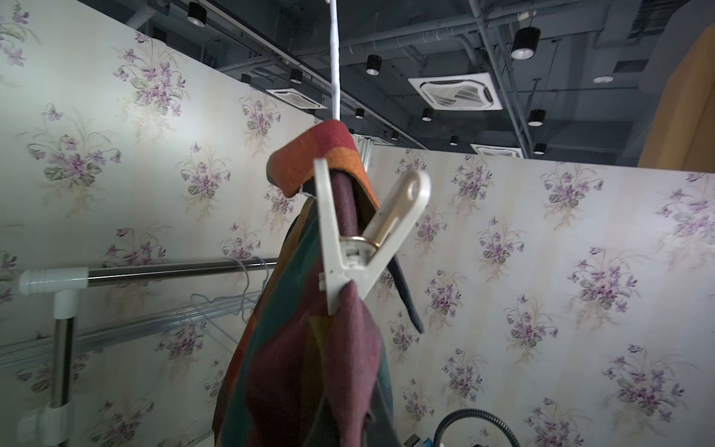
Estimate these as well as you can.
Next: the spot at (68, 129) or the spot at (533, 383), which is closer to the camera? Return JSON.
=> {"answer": "spot at (68, 129)"}
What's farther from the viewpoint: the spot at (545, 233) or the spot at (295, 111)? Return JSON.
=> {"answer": "spot at (295, 111)"}
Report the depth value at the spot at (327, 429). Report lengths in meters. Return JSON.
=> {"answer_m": 0.060}
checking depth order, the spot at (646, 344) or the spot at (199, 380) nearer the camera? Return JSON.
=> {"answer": "spot at (646, 344)"}
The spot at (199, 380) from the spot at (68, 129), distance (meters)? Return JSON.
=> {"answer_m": 0.628}
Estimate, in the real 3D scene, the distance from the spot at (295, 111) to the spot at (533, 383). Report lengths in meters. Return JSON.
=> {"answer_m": 0.988}
